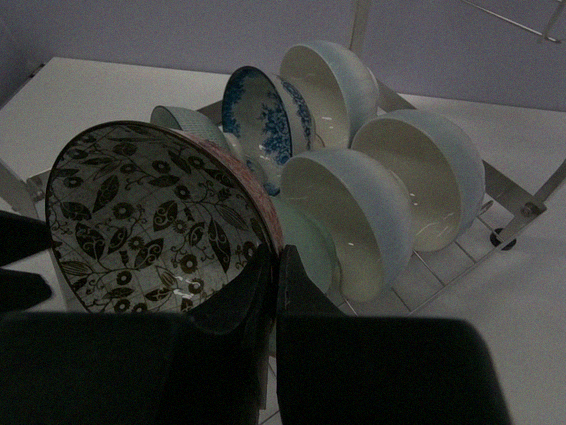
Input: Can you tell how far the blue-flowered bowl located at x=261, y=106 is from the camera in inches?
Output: 14 inches
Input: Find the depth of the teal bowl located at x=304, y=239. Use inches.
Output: 8 inches
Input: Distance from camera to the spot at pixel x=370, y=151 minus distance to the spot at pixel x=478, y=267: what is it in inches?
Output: -2 inches
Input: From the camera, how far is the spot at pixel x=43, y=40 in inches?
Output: 21 inches
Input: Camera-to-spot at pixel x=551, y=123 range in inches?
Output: 19 inches
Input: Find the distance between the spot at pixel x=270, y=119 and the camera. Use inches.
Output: 14 inches
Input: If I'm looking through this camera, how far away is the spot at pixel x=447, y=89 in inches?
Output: 19 inches
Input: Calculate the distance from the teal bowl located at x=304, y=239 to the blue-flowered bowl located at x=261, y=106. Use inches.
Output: 8 inches
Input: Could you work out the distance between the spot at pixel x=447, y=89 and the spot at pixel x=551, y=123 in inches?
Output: 6 inches
